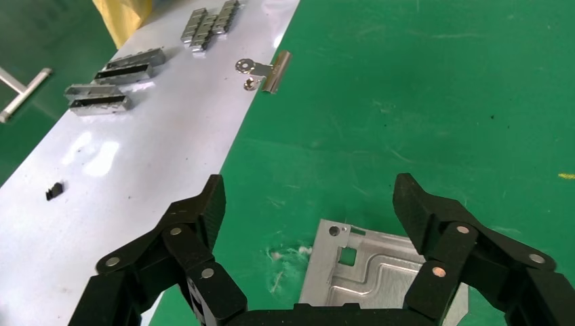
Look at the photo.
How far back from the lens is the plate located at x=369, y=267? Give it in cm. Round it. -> 22 centimeters.
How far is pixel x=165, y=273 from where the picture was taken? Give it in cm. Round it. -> 11 centimeters.
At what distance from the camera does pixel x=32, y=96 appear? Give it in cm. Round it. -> 194 centimeters.
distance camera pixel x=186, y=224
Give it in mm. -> 118 millimeters.
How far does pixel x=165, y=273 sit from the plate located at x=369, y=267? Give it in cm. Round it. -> 16 centimeters.
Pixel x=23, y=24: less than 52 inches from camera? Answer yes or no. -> No.
